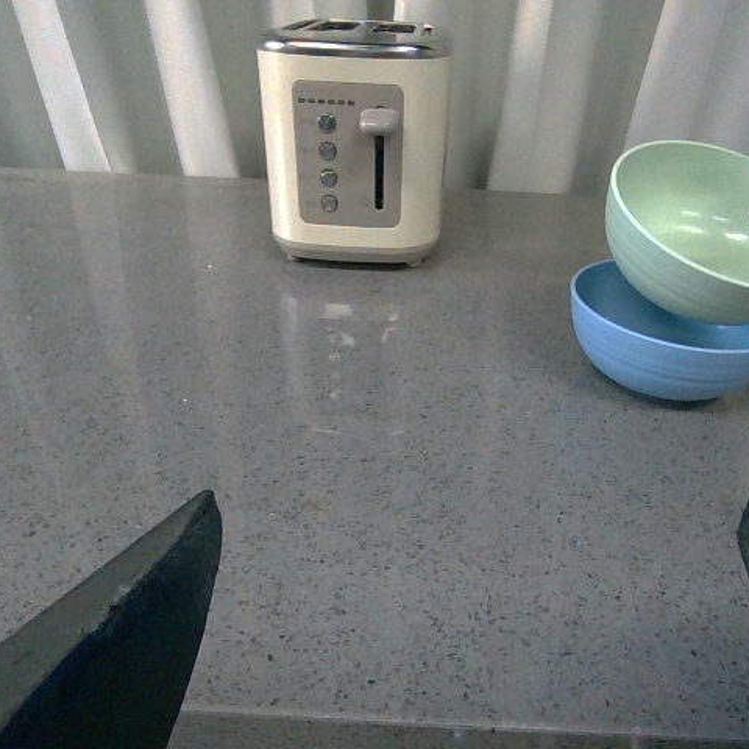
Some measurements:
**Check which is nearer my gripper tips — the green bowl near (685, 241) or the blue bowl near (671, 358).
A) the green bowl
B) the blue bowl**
B

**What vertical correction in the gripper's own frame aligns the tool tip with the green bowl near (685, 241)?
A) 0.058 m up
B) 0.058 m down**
B

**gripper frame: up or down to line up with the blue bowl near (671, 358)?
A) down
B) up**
A

